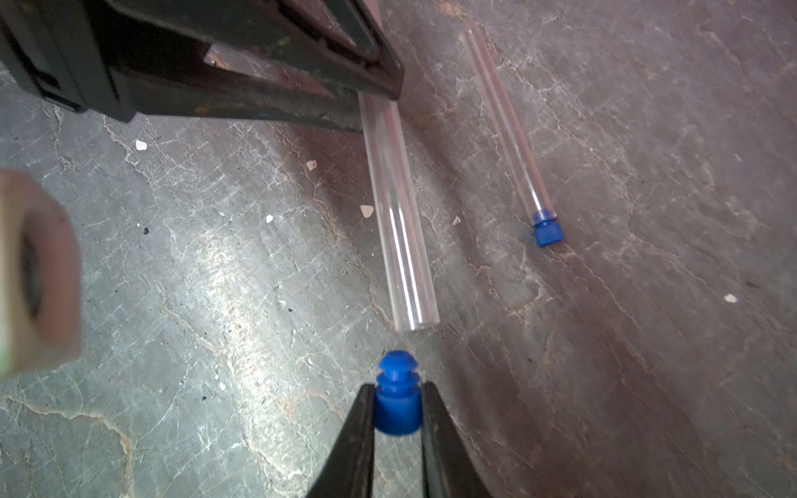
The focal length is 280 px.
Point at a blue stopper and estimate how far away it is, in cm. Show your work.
Position in the image: (397, 401)
Endpoints: (375, 393), (420, 393)
Span in the image = 420 - 375 = 45 px
Actual span: about 1.4 cm
Distance from the camera = focal length * actual span / span in the image = 280 * 1.4 / 45 = 8.7 cm
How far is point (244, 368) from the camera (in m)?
0.165
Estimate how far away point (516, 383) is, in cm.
16.8
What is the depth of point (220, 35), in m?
0.070
